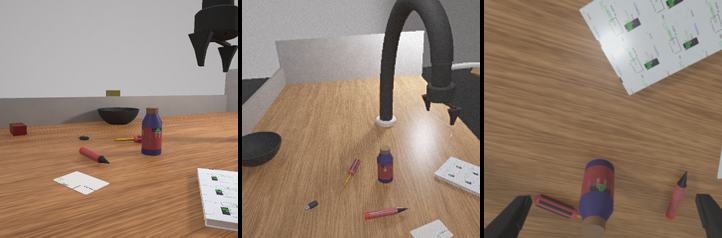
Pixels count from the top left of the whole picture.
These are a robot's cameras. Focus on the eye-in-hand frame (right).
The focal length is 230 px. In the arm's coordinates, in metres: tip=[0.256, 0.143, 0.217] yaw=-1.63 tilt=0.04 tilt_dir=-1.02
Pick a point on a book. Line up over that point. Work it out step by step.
Book: at (664, 34)
Going straight down, the gripper lands at: (616, 82)
Offset right in the picture ~ 0.059 m
Offset up in the picture ~ 0.064 m
Picture right, in the arm's axes = (cos(yaw), sin(yaw)) = (cos(-1.63), sin(-1.63)) = (-0.059, -0.998)
Picture up, in the arm's axes = (-sin(yaw), cos(yaw)) = (0.998, -0.059)
Move = offset right * picture right + offset up * picture up = 0.059 * (-0.059, -0.998) + 0.064 * (0.998, -0.059) = (0.060, -0.063) m
New position = tip + move = (0.256, 0.143) + (0.060, -0.063) = (0.316, 0.080) m
Distance to move = sqrt(0.060**2 + (-0.063)**2) = 0.087 m
Lined up before the move (within 0.02 m)? 0.087 >= 0.02, so no
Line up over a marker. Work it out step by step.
Marker: at (676, 197)
Going straight down, the gripper lands at: (616, 82)
Offset right in the picture ~ 0.099 m
Offset up in the picture ~ -0.211 m
Picture right, in the arm's axes = (cos(yaw), sin(yaw)) = (cos(-1.63), sin(-1.63)) = (-0.059, -0.998)
Picture up, in the arm's axes = (-sin(yaw), cos(yaw)) = (0.998, -0.059)
Move = offset right * picture right + offset up * picture up = 0.099 * (-0.059, -0.998) + (-0.211) * (0.998, -0.059) = (-0.216, -0.086) m
New position = tip + move = (0.256, 0.143) + (-0.216, -0.086) = (0.040, 0.057) m
Distance to move = sqrt((-0.216)**2 + (-0.086)**2) = 0.232 m
Lined up before the move (within 0.02 m)? 0.232 >= 0.02, so no
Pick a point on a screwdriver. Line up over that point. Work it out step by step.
Screwdriver: at (556, 206)
Going straight down, the gripper lands at: (616, 82)
Offset right in the picture ~ -0.113 m
Offset up in the picture ~ -0.223 m
Picture right, in the arm's axes = (cos(yaw), sin(yaw)) = (cos(-1.63), sin(-1.63)) = (-0.059, -0.998)
Picture up, in the arm's axes = (-sin(yaw), cos(yaw)) = (0.998, -0.059)
Move = offset right * picture right + offset up * picture up = -0.113 * (-0.059, -0.998) + (-0.223) * (0.998, -0.059) = (-0.216, 0.126) m
New position = tip + move = (0.256, 0.143) + (-0.216, 0.126) = (0.040, 0.269) m
Distance to move = sqrt((-0.216)**2 + 0.126**2) = 0.250 m
Lined up before the move (within 0.02 m)? 0.250 >= 0.02, so no
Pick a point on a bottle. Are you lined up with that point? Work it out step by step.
Bottle: at (597, 197)
Going straight down, the gripper lands at: (616, 82)
Offset right in the picture ~ -0.030 m
Offset up in the picture ~ -0.132 m
Picture right, in the arm's axes = (cos(yaw), sin(yaw)) = (cos(-1.63), sin(-1.63)) = (-0.059, -0.998)
Picture up, in the arm's axes = (-sin(yaw), cos(yaw)) = (0.998, -0.059)
Move = offset right * picture right + offset up * picture up = -0.030 * (-0.059, -0.998) + (-0.132) * (0.998, -0.059) = (-0.130, 0.038) m
New position = tip + move = (0.256, 0.143) + (-0.130, 0.038) = (0.126, 0.181) m
Distance to move = sqrt((-0.130)**2 + 0.038**2) = 0.135 m
Lined up (within 0.02 m)? 0.135 >= 0.02, so no
